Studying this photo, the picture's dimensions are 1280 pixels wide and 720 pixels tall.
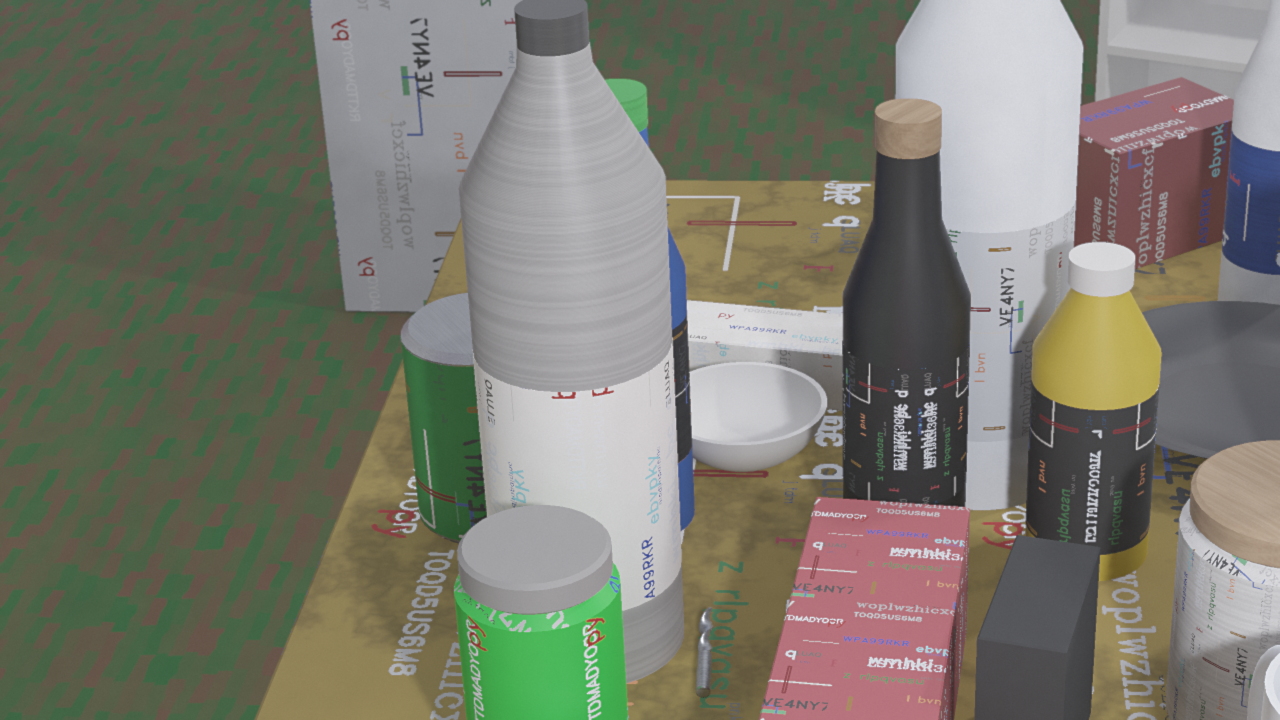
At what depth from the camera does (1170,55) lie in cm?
294.3

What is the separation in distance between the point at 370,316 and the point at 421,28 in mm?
388

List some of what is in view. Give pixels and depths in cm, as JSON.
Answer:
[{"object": "jar", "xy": [540, 618], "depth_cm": 94.4}, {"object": "bottle", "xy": [1094, 414], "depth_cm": 108.1}]

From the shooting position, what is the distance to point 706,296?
1.410m

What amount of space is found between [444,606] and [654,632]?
120 millimetres

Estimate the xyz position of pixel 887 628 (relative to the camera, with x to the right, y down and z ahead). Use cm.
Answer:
(10.3, 11.2, 97.8)

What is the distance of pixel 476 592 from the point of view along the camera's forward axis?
94.8 cm

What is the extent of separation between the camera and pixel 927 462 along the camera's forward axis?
3.624 feet

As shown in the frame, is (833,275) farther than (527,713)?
Yes

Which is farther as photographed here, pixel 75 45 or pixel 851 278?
pixel 75 45

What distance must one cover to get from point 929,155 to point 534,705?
304 millimetres

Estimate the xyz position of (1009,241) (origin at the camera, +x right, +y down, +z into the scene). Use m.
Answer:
(0.176, -0.056, 1.114)

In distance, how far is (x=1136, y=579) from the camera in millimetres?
1125

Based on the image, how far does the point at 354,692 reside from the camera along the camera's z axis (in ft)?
3.516

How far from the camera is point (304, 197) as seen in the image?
3.242 m

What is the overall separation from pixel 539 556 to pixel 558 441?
68 millimetres

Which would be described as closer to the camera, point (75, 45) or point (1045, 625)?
point (1045, 625)

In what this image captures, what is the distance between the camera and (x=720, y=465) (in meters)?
1.210
